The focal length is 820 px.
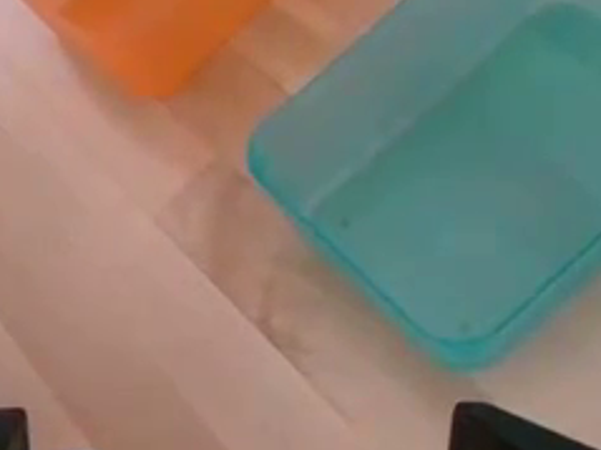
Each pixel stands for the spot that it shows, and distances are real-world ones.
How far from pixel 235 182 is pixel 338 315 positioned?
9.1 centimetres

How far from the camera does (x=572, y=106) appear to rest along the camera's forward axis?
0.395 metres

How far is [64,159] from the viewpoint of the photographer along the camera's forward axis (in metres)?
0.449

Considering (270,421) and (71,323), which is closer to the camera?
(270,421)

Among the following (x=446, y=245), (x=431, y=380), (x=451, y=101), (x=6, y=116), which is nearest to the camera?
(x=431, y=380)

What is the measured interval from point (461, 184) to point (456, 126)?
3.0 centimetres

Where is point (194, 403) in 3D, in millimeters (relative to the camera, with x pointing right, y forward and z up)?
(-49, 367, -82)

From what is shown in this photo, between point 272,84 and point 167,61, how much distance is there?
0.188 ft

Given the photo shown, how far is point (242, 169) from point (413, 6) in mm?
115

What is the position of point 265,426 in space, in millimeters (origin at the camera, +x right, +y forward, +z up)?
(-16, 356, -89)

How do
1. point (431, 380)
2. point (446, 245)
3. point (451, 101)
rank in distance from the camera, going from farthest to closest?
point (451, 101) → point (446, 245) → point (431, 380)

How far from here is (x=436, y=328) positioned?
360mm

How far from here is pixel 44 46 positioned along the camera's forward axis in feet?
1.613

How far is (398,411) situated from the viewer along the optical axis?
348mm

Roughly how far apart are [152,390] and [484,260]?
160 mm

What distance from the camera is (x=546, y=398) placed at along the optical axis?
34.0 cm

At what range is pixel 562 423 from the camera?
334 millimetres

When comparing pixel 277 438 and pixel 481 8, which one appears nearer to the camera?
pixel 277 438

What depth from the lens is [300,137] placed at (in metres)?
0.362

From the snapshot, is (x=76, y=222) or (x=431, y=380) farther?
(x=76, y=222)

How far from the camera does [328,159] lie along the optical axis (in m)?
0.386

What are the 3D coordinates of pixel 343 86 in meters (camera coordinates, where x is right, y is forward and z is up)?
(0.016, 0.361, 0.058)

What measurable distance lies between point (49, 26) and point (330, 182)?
0.221 metres
